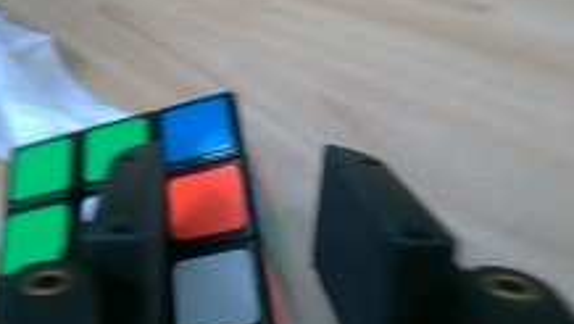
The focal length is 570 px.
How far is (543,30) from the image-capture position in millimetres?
196

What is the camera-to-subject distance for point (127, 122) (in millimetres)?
111

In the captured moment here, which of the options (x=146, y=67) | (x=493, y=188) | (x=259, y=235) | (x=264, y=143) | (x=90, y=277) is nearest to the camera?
(x=90, y=277)

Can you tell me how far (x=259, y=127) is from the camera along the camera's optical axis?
0.192 m

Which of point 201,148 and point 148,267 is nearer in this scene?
point 148,267

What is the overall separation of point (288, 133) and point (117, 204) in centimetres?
11.4

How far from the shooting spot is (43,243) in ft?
0.297

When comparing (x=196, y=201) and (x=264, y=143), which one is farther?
(x=264, y=143)

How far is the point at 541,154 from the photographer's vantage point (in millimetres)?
171

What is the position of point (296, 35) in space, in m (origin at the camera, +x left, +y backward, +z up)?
(-0.003, -0.213, 0.046)

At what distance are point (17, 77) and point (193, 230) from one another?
10.8 centimetres

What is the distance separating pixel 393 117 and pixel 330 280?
0.319ft

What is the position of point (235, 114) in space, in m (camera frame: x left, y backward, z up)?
(0.010, -0.112, 0.009)

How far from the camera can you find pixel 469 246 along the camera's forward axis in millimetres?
159

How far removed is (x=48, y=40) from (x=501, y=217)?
0.155 m

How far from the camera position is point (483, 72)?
7.49 inches

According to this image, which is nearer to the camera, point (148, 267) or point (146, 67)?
point (148, 267)

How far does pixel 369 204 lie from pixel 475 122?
107 millimetres

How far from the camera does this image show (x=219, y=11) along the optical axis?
228mm

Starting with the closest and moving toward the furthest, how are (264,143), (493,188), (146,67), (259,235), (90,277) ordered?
(90,277)
(259,235)
(493,188)
(264,143)
(146,67)

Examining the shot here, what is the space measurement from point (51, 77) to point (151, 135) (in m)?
0.099

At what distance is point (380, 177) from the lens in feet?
0.304

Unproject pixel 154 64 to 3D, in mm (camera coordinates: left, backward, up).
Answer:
(52, -217, 38)
